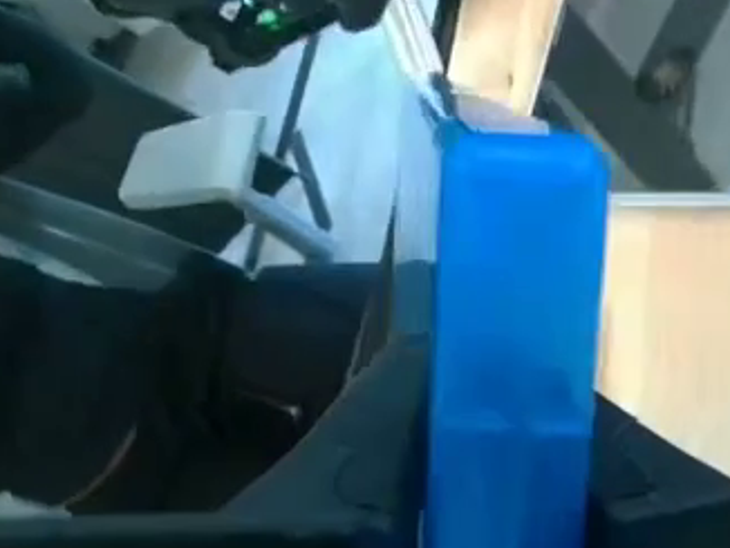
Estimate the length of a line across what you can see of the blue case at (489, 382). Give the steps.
Actual size ≈ 1.3 cm
Edges: (433, 380), (594, 388)
Size in the image = sqrt((594 - 433)^2 + (388 - 380)^2) = 161 px
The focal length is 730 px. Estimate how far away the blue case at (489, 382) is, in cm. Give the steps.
Depth = focal length * actual size / size in the image = 730 * 1.3 / 161 = 5.9 cm
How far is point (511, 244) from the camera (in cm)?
6.0
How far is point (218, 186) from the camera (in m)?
0.716
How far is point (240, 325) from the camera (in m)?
0.835
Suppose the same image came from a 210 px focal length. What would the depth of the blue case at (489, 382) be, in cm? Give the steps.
Depth = focal length * actual size / size in the image = 210 * 1.3 / 161 = 1.7 cm
